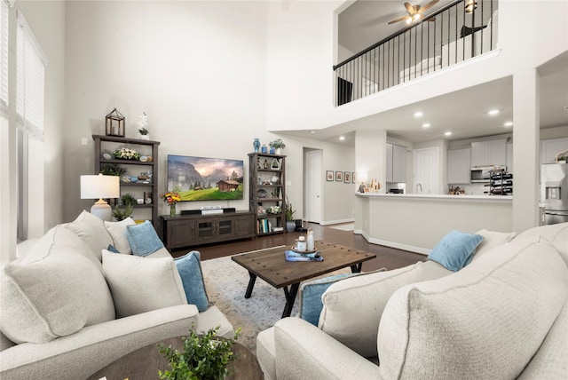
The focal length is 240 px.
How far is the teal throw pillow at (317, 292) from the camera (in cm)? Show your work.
Edges: (349, 273), (313, 325)
True size ~ 27.4 cm
Size in pixels = sqrt((349 - 313)**2 + (325 - 273)**2) = 63 px
Depth = focal length * true size / size in pixels = 240 * 27.4 / 63 = 104.4 cm
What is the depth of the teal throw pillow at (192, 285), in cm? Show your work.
Edges: (187, 252), (199, 311)
True size ~ 34.5 cm
Size in pixels = sqrt((199 - 187)**2 + (311 - 252)**2) = 60 px
Depth = focal length * true size / size in pixels = 240 * 34.5 / 60 = 138.0 cm
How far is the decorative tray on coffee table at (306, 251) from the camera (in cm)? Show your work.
Edges: (291, 250), (317, 251)
True size ~ 27.9 cm
Size in pixels = sqrt((317 - 291)**2 + (251 - 250)**2) = 26 px
Depth = focal length * true size / size in pixels = 240 * 27.9 / 26 = 257.5 cm
